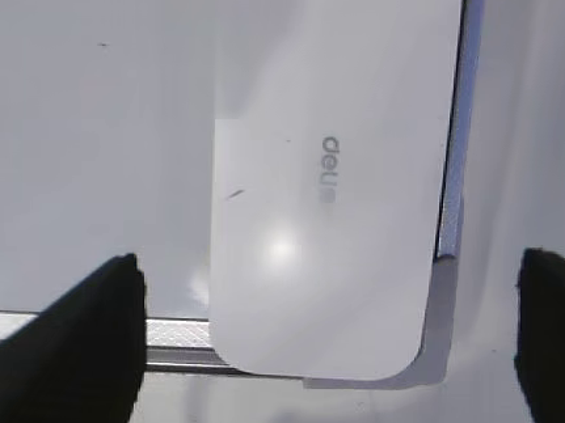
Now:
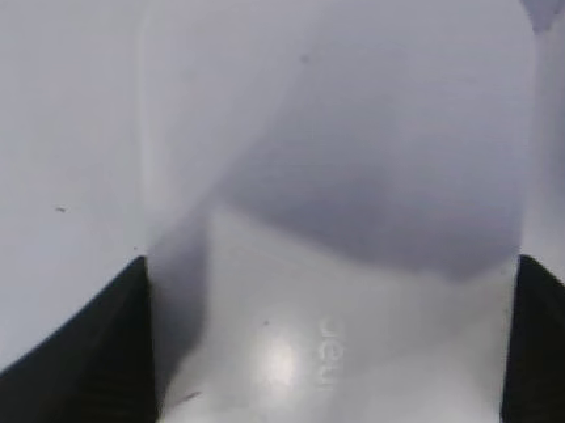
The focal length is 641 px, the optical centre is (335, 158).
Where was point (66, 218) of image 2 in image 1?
[104, 56]
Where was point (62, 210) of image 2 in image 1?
[102, 48]
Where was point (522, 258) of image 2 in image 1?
on the gripper
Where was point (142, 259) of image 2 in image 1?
on the gripper
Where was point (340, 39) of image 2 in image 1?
out of view
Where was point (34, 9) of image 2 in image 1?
out of view
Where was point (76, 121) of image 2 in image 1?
out of view
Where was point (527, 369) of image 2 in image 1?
on the gripper
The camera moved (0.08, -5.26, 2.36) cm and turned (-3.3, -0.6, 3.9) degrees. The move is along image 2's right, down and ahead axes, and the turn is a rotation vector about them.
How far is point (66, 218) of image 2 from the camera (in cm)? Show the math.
Same point in image 1: (104, 56)
Lens distortion: small
Without the rotation = (104, 56) rotated by (3.3, 0.6, -3.9) degrees = (102, 34)
Disparity in y = 34 - 218 = -184 px
Pixels from centre = 34 - 158 = -124 px
Depth = (focal length * move down - pixels from centre * move ahead) / disparity = (641 * (-5.26) - (-124) * 2.36) / (-184) = (-3371.66 - (-292.64)) / (-184) = -3079.02 / (-184) = 16.7 cm
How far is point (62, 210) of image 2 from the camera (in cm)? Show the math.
Same point in image 1: (102, 48)
Lens distortion: small
Without the rotation = (102, 48) rotated by (3.3, 0.6, -3.9) degrees = (99, 26)
Disparity in y = 26 - 210 = -184 px
Pixels from centre = 26 - 158 = -132 px
Depth = (focal length * move down - pixels from centre * move ahead) / disparity = (641 * (-5.26) - (-132) * 2.36) / (-184) = (-3371.66 - (-311.52)) / (-184) = -3060.14 / (-184) = 16.6 cm
